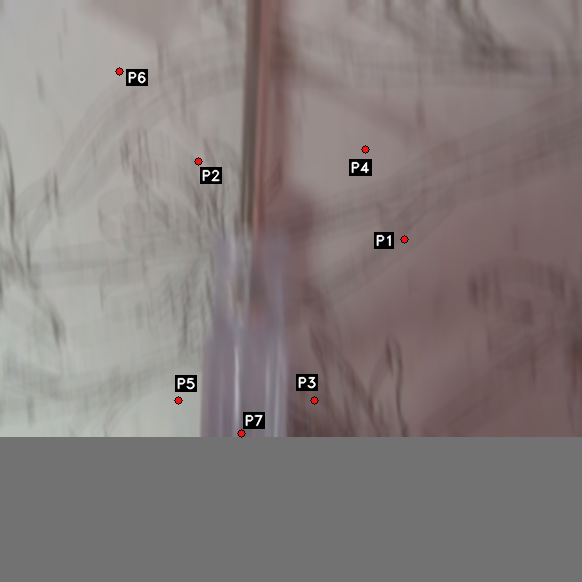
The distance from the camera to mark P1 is 118 mm.
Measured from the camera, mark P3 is 122 mm away.
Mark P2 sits 123 mm from the camera.
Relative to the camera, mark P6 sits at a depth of 125 mm.
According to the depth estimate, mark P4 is 119 mm from the camera.
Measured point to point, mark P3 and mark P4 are 49 mm apart.
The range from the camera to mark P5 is 126 mm.
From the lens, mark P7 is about 123 mm away.
